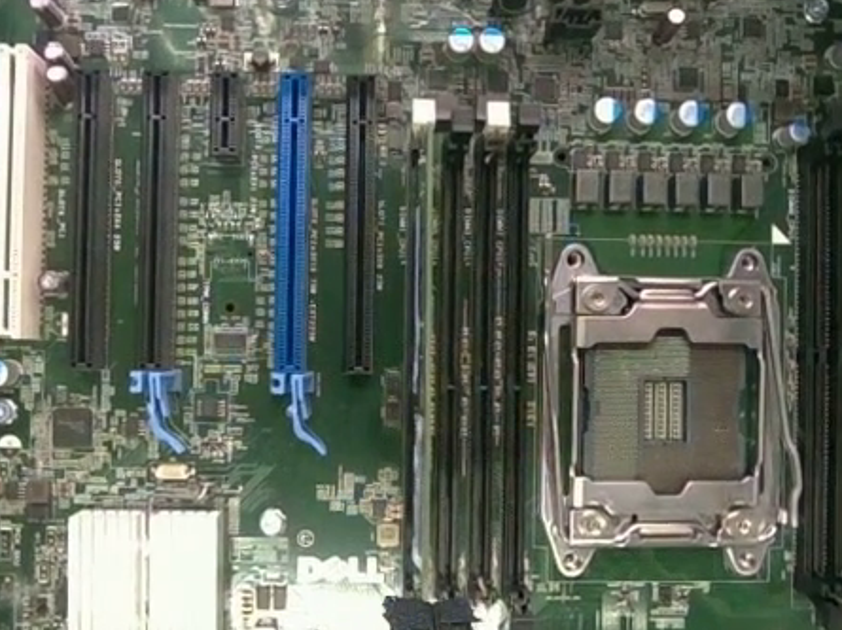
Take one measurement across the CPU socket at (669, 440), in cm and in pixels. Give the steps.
Actual size ≈ 8.3 cm
Endpoints: (668, 279), (670, 546)
Size in the image = √((670 − 668)² + (546 − 279)²) = 267 px
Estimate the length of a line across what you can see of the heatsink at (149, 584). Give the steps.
Actual size ≈ 4.5 cm
Endpoints: (69, 584), (222, 584)
Size in the image = 222 − 69 = 153 px
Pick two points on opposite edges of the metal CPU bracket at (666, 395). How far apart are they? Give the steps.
Actual size ≈ 8.3 cm
Endpoints: (666, 279), (666, 545)
Size in the image = 545 − 279 = 266 px
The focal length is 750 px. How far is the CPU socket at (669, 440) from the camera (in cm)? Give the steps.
Distance from the camera = focal length × actual size / size in the image = 750 × 8.3 / 267 = 23.3 cm
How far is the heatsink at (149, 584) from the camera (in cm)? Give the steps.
Distance from the camera = focal length × actual size / size in the image = 750 × 4.5 / 153 = 22.1 cm
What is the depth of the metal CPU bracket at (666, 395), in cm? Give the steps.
Distance from the camera = focal length × actual size / size in the image = 750 × 8.3 / 266 = 23.4 cm
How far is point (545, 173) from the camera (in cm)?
23.6
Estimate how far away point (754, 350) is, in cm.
23.3
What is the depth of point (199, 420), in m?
0.23
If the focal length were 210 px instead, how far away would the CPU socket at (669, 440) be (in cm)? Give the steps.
Distance from the camera = focal length × actual size / size in the image = 210 × 8.3 / 267 = 6.5 cm
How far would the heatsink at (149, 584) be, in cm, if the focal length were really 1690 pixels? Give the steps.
Distance from the camera = focal length × actual size / size in the image = 1690 × 4.5 / 153 = 49.7 cm
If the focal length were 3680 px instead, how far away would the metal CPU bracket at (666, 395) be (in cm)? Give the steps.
Distance from the camera = focal length × actual size / size in the image = 3680 × 8.3 / 266 = 114.8 cm
